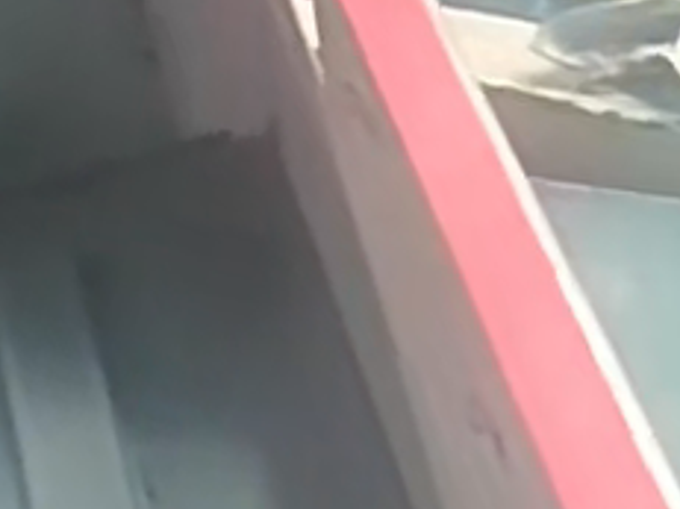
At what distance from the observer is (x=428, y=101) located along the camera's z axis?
1.150ft

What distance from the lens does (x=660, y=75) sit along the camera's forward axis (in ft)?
2.47

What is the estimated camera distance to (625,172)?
30.01 inches

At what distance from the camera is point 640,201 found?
28.40 inches

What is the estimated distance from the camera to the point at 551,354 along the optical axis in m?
0.31

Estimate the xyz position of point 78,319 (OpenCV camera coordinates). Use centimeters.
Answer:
(-9.9, 2.4, 70.7)

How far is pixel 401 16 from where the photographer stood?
0.37 metres

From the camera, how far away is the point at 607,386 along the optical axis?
30.5 centimetres

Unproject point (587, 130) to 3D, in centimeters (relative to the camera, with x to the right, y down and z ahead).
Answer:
(10.6, -5.3, 77.1)

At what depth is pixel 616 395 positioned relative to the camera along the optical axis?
0.997ft

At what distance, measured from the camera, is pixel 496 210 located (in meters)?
0.33

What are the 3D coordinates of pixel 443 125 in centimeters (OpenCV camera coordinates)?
(2.0, -2.5, 34.5)
